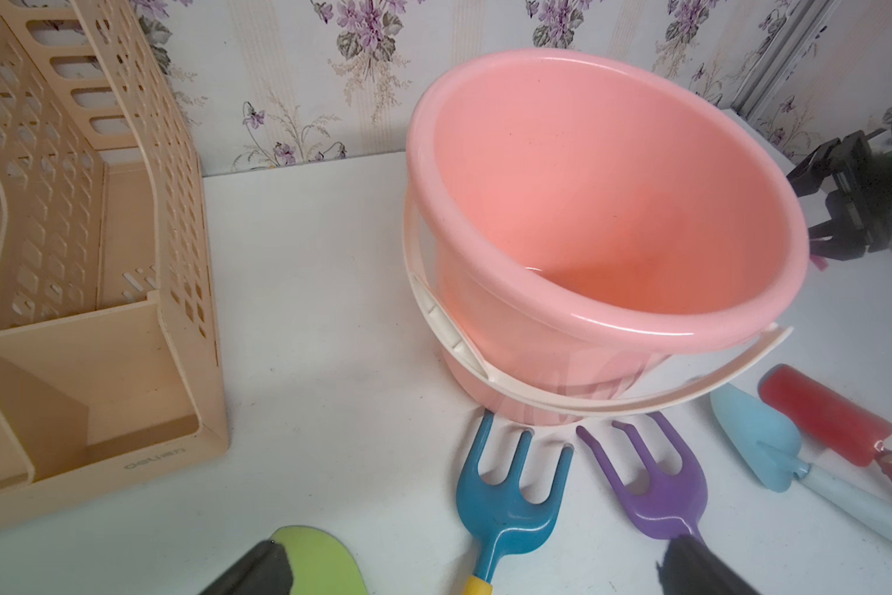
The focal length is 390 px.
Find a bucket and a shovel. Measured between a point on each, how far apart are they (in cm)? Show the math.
Bucket: at (611, 213), depth: about 32.2 cm
Shovel: at (762, 431), depth: about 34.3 cm
Difference in the image plane: about 22.2 cm
Depth difference = 34.3 - 32.2 = 2.1 cm
Straight-line distance = sqrt(difference in the image plane^2 + depth difference^2) = sqrt(22.2^2 + 2.1^2) = 22.3 cm
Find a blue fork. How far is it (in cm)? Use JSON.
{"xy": [510, 523], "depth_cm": 26.0}
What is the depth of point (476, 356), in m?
0.221
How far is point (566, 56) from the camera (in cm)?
25.7
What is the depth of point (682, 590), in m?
0.088
